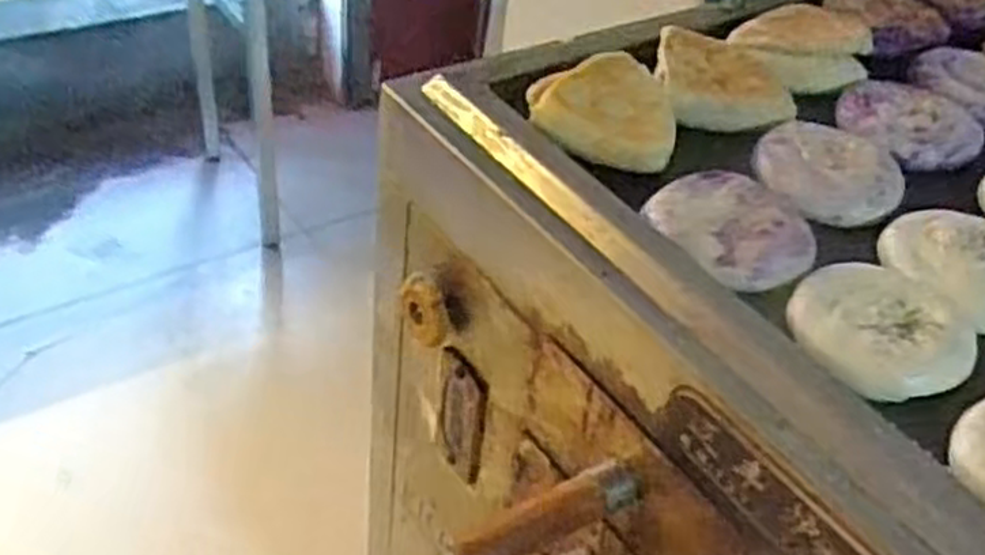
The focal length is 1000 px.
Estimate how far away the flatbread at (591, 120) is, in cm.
72.1
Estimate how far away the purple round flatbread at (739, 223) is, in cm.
63.7
